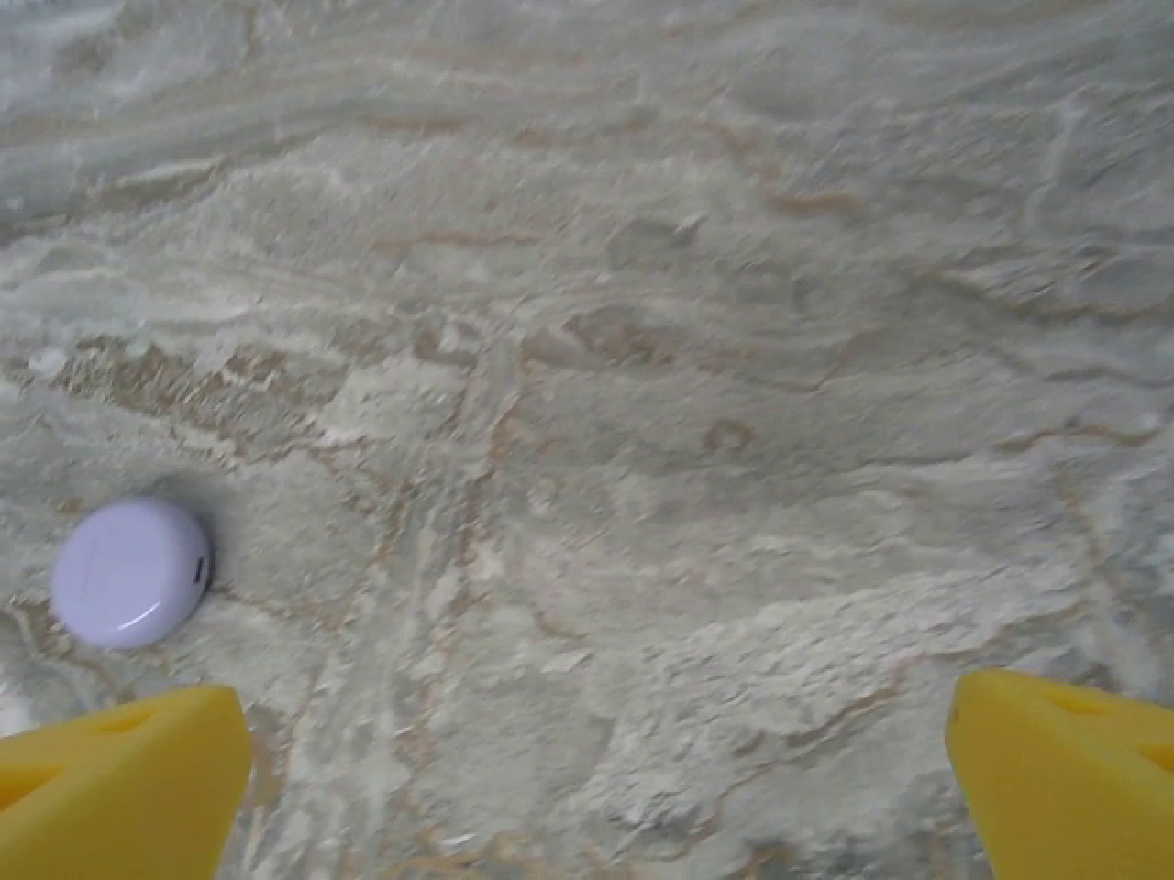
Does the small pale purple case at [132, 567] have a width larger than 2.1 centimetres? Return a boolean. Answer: true
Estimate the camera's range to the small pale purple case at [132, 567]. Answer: about 0.227 metres
